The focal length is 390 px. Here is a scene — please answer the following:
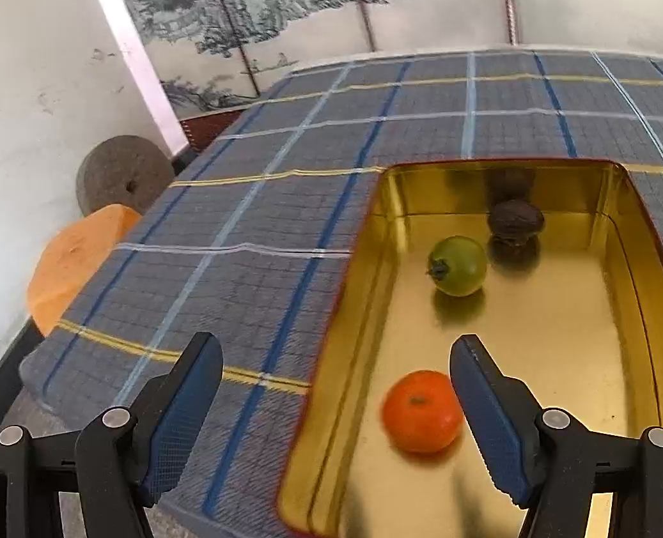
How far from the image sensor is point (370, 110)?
17.57 inches

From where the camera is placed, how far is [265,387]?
227 millimetres

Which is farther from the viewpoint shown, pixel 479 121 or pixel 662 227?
pixel 479 121

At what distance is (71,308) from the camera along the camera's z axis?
333 mm

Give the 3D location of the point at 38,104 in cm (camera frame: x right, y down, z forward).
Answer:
(-111.0, -58.8, 107.5)

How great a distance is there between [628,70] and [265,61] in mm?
1186

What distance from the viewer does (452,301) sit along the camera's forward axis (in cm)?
23.4

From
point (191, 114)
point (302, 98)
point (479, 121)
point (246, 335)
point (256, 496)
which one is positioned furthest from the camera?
point (191, 114)

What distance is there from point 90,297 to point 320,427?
0.940ft

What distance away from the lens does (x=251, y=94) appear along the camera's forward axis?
1383mm

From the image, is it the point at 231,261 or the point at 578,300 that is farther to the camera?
the point at 231,261

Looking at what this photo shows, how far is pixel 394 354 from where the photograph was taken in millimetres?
220

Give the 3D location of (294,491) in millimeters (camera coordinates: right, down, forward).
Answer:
(-15, 93, 145)

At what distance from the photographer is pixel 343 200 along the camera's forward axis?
33.2 cm

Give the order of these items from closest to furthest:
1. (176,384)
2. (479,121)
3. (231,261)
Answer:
(176,384) < (231,261) < (479,121)

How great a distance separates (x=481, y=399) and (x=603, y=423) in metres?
0.13

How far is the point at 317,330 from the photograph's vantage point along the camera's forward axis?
247 mm

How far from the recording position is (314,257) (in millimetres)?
293

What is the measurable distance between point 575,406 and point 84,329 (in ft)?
1.23

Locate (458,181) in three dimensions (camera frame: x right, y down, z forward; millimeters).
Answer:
(89, -60, 260)

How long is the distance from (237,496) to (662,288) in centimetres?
24.8

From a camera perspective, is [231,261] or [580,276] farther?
[231,261]

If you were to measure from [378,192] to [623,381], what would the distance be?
0.19 meters
